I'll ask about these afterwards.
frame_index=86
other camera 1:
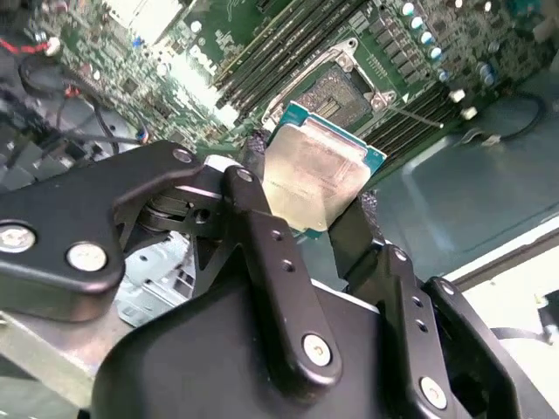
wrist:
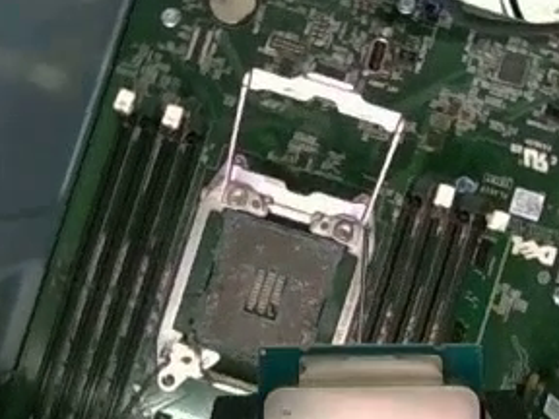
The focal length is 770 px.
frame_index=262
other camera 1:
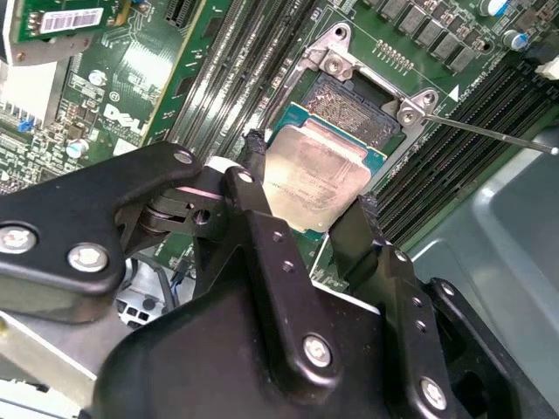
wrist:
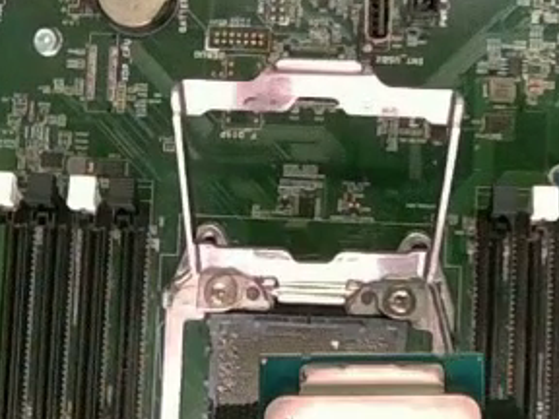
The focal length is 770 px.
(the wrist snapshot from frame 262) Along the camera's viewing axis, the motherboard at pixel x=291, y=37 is 0.206 m out.
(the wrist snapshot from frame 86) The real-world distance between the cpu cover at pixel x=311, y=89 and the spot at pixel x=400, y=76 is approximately 0.061 m.
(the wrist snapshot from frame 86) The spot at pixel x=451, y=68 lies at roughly 0.321 m from the camera.
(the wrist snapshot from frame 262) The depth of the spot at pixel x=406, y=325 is 0.203 m.
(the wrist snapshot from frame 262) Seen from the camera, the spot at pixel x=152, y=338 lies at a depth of 0.209 m.
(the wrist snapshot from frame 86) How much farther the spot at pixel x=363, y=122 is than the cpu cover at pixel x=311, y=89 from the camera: 0.046 m.
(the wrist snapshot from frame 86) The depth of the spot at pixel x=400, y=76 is 0.323 m.
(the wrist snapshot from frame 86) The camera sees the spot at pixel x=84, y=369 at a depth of 0.336 m.
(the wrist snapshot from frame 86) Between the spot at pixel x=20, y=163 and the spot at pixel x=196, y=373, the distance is 0.116 m.
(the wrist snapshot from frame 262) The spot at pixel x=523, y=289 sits 0.202 m from the camera.
